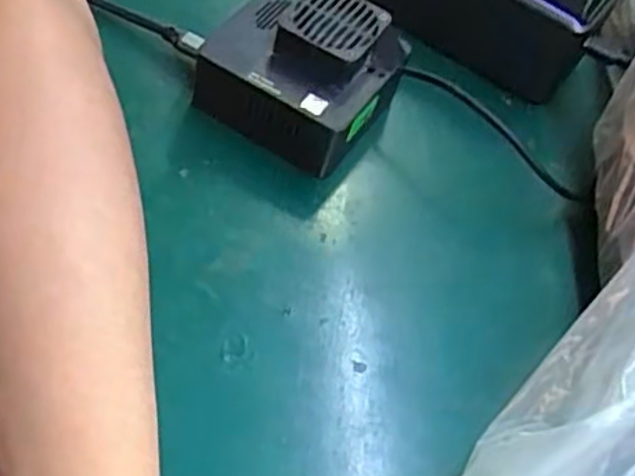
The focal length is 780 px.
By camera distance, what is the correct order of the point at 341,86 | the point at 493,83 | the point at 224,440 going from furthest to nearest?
the point at 493,83
the point at 341,86
the point at 224,440

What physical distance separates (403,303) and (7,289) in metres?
0.166

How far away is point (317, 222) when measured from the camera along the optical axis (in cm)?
35.3

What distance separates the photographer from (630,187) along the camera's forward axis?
1.134 feet

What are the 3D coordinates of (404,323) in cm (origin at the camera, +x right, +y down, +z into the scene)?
(3.5, 3.5, 32.7)

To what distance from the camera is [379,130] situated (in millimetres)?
390

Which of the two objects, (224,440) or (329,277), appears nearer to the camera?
(224,440)

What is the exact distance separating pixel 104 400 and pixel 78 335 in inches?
0.92

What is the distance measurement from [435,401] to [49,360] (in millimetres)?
153

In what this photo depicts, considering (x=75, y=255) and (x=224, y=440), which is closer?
(x=75, y=255)

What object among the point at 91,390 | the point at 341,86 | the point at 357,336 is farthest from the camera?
the point at 341,86

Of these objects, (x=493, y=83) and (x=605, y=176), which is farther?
(x=493, y=83)

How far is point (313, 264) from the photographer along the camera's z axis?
33.5cm

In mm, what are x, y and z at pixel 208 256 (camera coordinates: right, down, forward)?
(-46, 8, 321)

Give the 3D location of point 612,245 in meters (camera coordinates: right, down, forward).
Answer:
(0.120, 0.004, 0.340)

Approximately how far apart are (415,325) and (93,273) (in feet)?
0.474

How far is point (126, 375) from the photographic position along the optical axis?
8.81 inches

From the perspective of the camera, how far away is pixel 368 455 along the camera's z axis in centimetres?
29.0

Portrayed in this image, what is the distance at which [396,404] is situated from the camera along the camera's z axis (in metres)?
0.304

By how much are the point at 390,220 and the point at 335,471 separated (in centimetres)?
12.4

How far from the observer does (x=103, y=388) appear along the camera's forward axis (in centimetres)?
21.9

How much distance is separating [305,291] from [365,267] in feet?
0.105

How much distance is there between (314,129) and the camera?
349 millimetres
